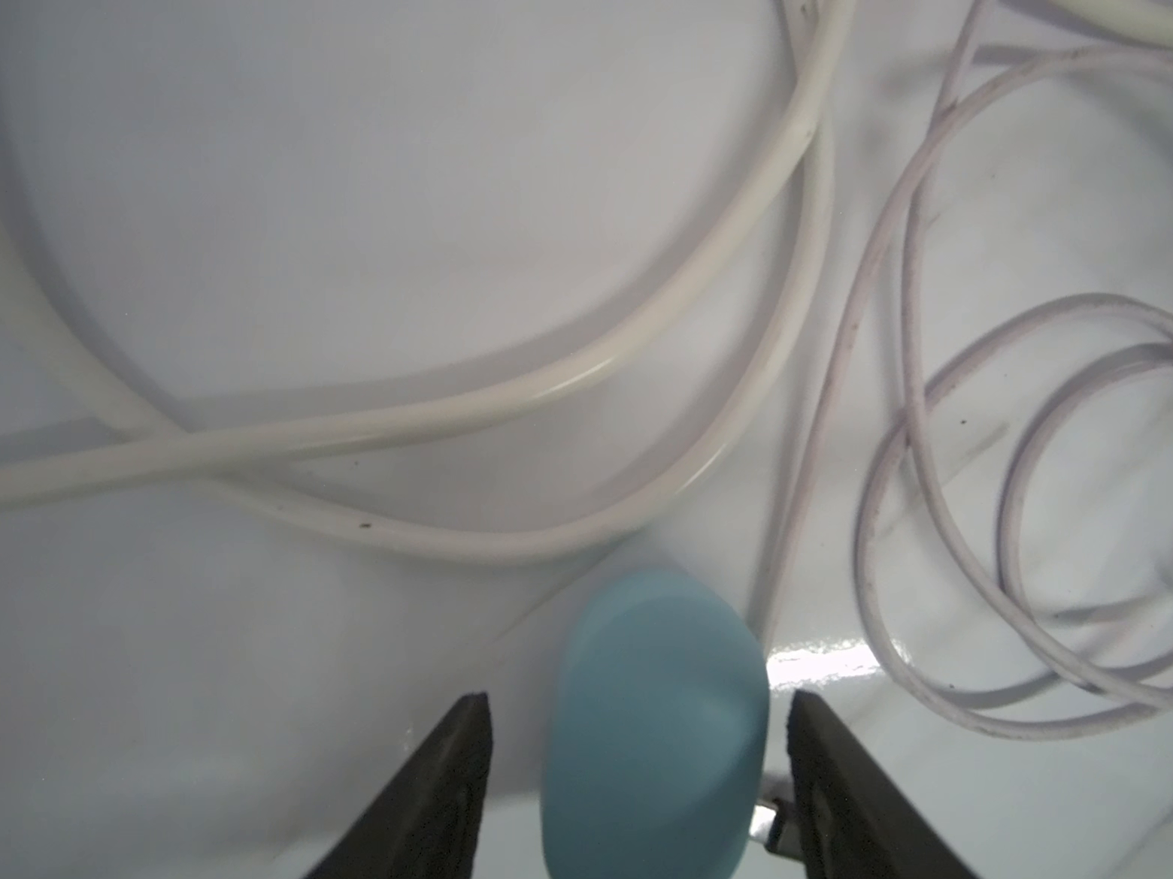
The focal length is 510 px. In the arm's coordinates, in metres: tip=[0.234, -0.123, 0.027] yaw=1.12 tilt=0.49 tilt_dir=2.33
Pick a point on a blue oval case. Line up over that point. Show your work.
Blue oval case: pixel (653, 741)
Going straight down, the gripper lands at: (642, 725)
Gap right in the image ~ -0.001 m
Gap up in the image ~ 0.006 m, ignoring height (the point only appears below the landing spot because of the viewpoint)
Image right, in the arm's axes = (cos(yaw), sin(yaw)) = (cos(1.12), sin(1.12)) = (0.436, 0.900)
Image up, in the arm's axes = (-sin(yaw), cos(yaw)) = (-0.900, 0.436)
Move = gap right * image right + gap up * image up = -0.001 * (0.436, 0.900) + 0.006 * (-0.900, 0.436) = (-0.006, 0.002) m
Goal = tip + move = (0.234, -0.123) + (-0.006, 0.002) = (0.228, -0.121) m
Length of the move = sqrt((-0.006)**2 + 0.002**2) = 0.006 m
Lined up already (within 0.02 m)? 0.006 < 0.02, so yes
